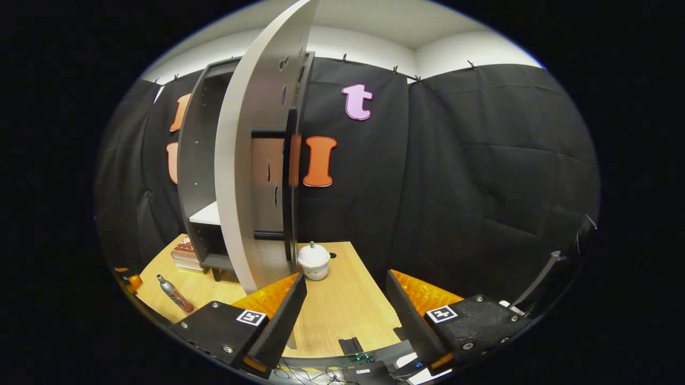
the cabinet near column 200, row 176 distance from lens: 17.3 in.
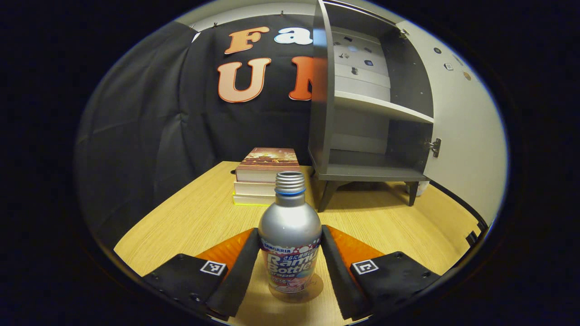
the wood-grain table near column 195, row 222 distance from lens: 11.6 in.
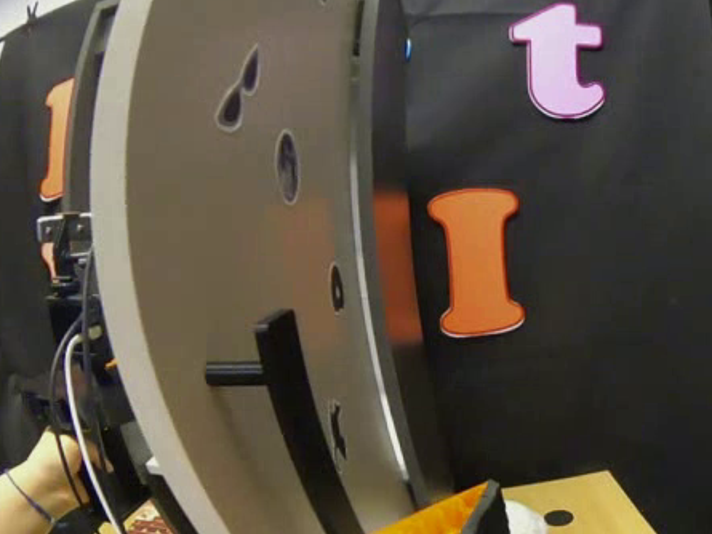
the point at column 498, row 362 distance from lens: 36.7 in.
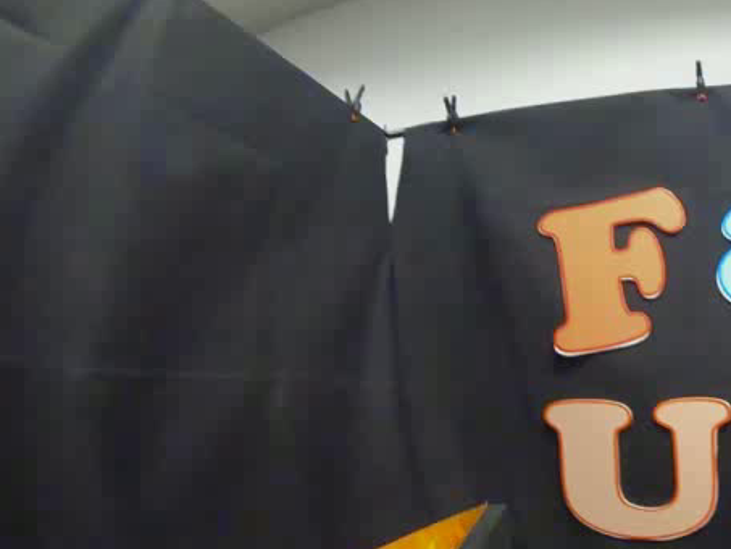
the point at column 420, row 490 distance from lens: 37.4 in.
